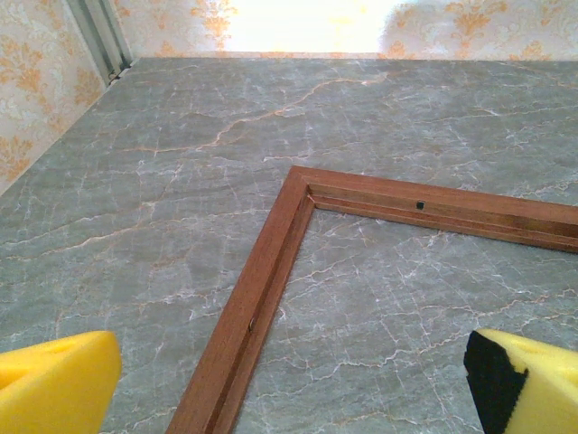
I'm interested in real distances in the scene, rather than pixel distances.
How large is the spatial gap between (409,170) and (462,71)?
0.169 meters

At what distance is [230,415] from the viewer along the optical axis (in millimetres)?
150

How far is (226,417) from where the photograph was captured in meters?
0.150

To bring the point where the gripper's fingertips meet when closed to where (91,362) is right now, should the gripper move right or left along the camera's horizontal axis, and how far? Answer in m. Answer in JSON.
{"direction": "left", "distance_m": 0.048}

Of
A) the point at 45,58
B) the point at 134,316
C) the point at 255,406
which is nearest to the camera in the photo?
the point at 255,406

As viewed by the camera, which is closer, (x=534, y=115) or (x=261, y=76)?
(x=534, y=115)

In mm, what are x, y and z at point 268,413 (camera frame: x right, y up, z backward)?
(-7, -85, -153)

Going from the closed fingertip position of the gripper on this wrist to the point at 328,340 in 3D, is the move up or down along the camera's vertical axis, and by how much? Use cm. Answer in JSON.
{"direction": "down", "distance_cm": 2.5}

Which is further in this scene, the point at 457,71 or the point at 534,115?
the point at 457,71

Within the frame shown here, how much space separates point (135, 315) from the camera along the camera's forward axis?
7.52 inches

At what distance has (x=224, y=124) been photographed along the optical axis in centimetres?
31.3

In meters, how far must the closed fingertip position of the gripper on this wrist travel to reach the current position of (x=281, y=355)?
0.083

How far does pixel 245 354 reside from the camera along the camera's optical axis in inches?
6.56

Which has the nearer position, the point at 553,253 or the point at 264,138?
the point at 553,253

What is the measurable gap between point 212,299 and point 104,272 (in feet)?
0.239

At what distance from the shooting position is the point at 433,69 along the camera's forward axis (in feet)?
1.166

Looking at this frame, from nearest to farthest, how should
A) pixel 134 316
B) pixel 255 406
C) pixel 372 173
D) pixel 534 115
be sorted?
pixel 255 406
pixel 134 316
pixel 372 173
pixel 534 115

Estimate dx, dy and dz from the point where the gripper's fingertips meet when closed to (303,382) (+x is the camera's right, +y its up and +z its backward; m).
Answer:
(0.008, -0.040, -0.068)

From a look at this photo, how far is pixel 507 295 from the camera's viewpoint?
0.183 metres

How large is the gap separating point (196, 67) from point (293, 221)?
273 mm

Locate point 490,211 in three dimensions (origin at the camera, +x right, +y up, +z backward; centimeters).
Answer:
(11.8, 0.4, -20.2)

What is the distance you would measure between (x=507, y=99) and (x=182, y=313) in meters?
0.316

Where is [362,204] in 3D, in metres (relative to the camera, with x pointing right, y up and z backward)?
(0.050, 0.008, -0.227)

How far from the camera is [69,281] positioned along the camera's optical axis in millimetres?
210

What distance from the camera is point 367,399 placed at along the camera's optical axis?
0.507 feet

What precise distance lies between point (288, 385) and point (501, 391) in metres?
0.102

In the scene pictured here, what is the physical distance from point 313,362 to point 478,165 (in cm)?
18.3
